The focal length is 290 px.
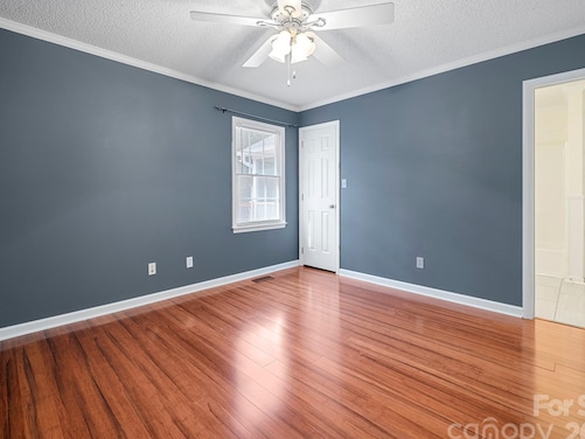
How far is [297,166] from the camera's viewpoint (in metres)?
4.76

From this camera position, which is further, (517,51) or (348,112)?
(348,112)

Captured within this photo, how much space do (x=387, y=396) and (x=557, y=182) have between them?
4636 millimetres

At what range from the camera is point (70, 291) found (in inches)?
103

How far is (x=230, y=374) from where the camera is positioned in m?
1.92

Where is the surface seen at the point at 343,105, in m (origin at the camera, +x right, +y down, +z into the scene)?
(0.72, -1.62, 4.18)

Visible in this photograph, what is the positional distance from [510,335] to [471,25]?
2572mm

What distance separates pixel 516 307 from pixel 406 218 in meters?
1.34

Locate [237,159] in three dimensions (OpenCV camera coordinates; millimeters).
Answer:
(-753, -820, 3934)

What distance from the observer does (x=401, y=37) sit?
2634 millimetres

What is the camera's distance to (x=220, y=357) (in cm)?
211

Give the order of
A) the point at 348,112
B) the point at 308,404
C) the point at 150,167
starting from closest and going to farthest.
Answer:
the point at 308,404, the point at 150,167, the point at 348,112

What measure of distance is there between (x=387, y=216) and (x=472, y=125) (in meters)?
1.34

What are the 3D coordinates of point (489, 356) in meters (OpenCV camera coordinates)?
(1.40, 0.97, 2.17)

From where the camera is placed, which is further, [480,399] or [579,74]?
[579,74]

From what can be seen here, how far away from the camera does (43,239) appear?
246cm

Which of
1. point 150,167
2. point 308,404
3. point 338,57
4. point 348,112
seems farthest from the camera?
point 348,112

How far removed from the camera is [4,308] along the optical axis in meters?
2.29

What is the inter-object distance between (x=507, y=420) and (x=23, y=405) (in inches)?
102

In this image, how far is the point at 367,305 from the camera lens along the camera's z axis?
3.15m

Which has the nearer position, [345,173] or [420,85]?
[420,85]

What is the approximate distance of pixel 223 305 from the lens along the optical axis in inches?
122

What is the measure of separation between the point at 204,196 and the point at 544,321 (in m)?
3.67
